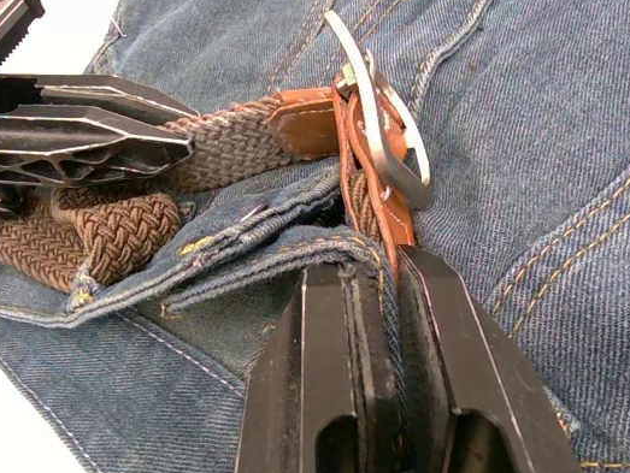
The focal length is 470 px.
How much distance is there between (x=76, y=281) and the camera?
0.499 feet

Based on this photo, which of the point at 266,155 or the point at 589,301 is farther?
the point at 266,155

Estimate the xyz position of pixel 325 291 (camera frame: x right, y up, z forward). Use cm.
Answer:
(0.2, -0.9, 7.5)

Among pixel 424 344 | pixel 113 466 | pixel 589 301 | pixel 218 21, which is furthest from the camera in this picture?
pixel 218 21

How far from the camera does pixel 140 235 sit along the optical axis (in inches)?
6.03

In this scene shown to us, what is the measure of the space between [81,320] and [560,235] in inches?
5.34

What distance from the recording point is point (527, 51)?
0.461 ft

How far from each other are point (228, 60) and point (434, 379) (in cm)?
19.8

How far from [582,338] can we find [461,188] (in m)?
0.051

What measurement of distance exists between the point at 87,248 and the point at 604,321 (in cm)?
14.1

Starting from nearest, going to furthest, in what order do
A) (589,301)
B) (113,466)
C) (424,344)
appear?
(424,344), (589,301), (113,466)

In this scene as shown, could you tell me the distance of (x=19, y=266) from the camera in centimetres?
18.0

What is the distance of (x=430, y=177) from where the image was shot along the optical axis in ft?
0.409

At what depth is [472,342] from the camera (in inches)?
2.58

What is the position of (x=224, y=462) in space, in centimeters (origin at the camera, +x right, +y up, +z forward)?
(-1.9, -4.9, 10.3)

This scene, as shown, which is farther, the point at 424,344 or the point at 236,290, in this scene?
the point at 236,290

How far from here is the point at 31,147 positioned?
150 millimetres

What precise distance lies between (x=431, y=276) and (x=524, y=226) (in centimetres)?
4.6

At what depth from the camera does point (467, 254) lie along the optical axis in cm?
11.2

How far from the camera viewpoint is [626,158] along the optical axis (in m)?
0.110

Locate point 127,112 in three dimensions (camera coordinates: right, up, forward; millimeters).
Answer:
(-62, 41, 160)

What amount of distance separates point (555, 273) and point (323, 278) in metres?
0.054

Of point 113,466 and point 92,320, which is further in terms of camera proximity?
point 92,320
